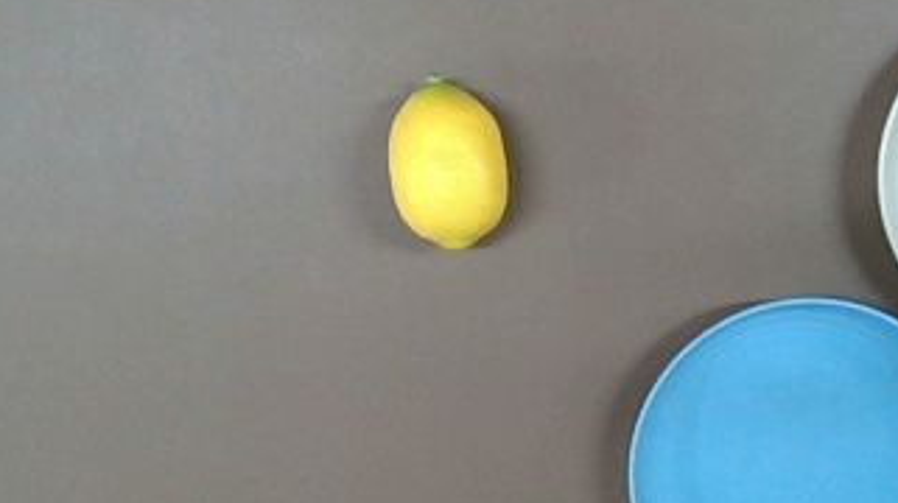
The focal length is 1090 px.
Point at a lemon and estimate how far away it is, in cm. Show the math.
Location: (451, 171)
Opposite edges: (449, 82), (449, 247)
Apparent size = 247 - 82 = 165 px
Real size ≈ 8.7 cm
Distance = focal length · real size / apparent size = 1090 · 8.7 / 165 = 57.5 cm
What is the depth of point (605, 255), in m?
0.623
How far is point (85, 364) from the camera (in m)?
0.634
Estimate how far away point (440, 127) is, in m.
0.560
